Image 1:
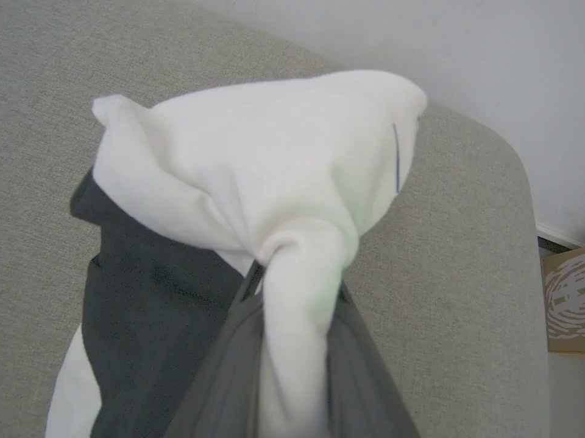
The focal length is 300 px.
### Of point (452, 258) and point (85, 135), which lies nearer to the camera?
point (85, 135)

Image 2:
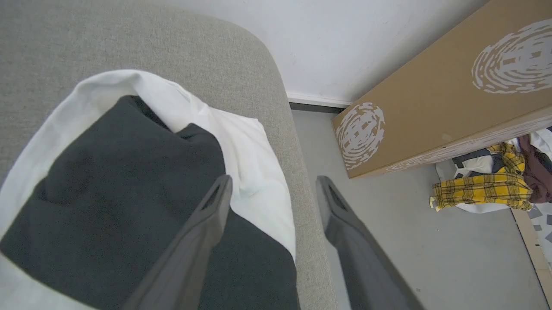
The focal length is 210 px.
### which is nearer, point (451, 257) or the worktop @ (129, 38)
worktop @ (129, 38)

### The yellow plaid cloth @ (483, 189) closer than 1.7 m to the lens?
Yes

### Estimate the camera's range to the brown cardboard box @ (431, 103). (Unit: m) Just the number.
0.487

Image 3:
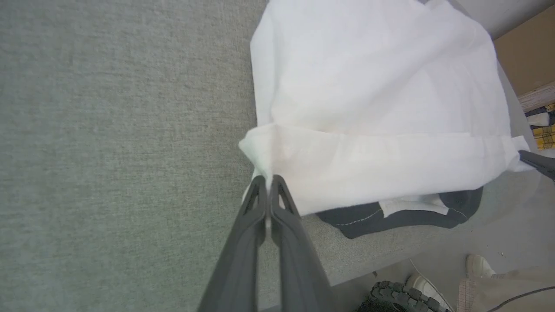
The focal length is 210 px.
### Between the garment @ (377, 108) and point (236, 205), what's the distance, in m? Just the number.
0.113

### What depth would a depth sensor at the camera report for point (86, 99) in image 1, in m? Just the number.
0.235

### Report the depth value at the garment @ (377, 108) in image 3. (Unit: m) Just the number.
0.146

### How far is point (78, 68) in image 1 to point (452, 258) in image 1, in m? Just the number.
0.366

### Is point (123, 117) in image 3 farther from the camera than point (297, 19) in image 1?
No

